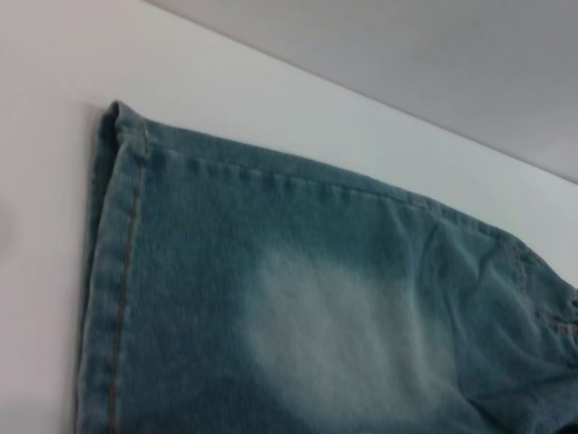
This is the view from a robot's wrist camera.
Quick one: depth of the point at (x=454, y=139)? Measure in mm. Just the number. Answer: 526
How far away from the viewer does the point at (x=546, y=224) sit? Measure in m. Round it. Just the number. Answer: 0.58
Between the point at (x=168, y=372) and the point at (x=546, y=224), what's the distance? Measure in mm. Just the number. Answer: 478
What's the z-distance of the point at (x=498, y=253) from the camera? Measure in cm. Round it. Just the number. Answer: 48
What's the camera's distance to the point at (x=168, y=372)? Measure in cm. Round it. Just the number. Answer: 24
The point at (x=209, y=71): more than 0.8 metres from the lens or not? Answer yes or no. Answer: No
